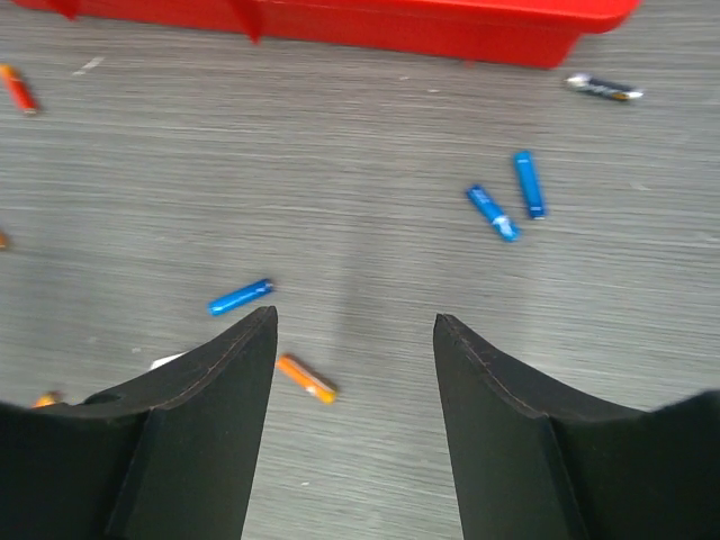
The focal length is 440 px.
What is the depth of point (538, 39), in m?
0.242
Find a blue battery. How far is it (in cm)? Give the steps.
Pixel: (478, 196)
Edges: (470, 187), (515, 239)
Size in pixels = sqrt((515 - 470)^2 + (239 - 187)^2) = 69 px
True size: about 4.2 cm
Depth = focal length * true size / size in pixels = 440 * 4.2 / 69 = 26.8 cm
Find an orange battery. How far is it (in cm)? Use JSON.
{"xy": [288, 365], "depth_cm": 27.4}
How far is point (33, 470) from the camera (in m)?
0.045
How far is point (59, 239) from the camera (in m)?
0.311
